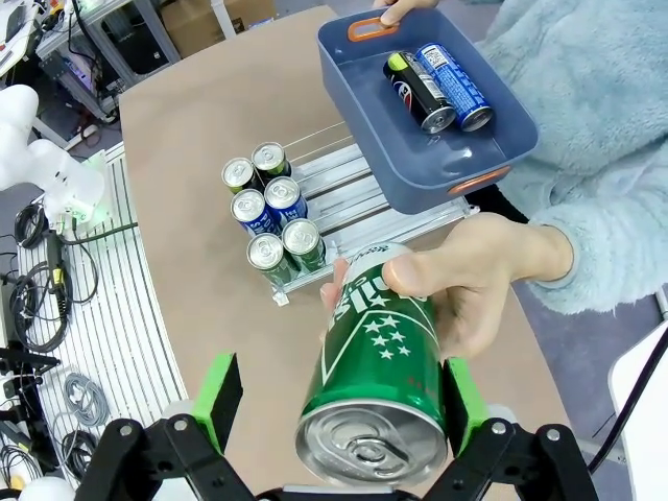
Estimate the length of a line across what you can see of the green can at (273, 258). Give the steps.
True size ≈ 4.4 cm
Endpoints: (256, 269), (283, 252)
Apparent size = sqrt((283 - 256)^2 + (269 - 252)^2) = 32 px
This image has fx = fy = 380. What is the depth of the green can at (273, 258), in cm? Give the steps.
Distance from the camera = focal length * true size / apparent size = 380 * 4.4 / 32 = 52.3 cm
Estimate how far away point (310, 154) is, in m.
0.703
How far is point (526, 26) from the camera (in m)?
0.403
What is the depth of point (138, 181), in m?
0.724
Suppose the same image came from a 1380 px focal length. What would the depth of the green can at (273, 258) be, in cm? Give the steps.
Distance from the camera = focal length * true size / apparent size = 1380 * 4.4 / 32 = 189.8 cm
